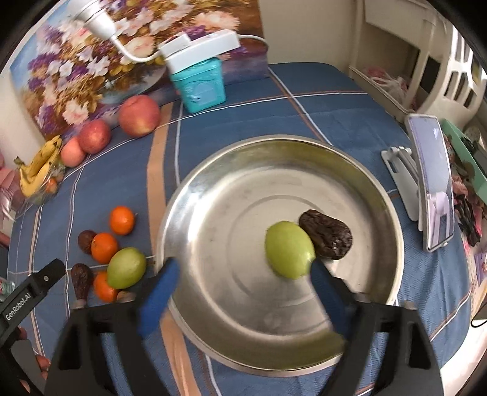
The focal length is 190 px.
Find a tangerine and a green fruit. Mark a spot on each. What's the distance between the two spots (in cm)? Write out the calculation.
Tangerine: pixel (103, 244), depth: about 16.9 cm
Green fruit: pixel (289, 249), depth: about 13.8 cm
Gap in the image plane: about 19.6 cm
Depth gap = 16.9 - 13.8 = 3.1 cm
Total distance = sqrt(gap in the image plane^2 + depth gap^2) = sqrt(19.6^2 + 3.1^2) = 19.8 cm
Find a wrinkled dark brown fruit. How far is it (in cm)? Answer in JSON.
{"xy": [330, 235], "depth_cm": 13.9}
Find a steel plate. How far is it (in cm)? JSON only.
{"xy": [259, 322], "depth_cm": 14.5}
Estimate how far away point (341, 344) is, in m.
0.106
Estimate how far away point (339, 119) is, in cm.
23.6
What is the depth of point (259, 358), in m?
0.113
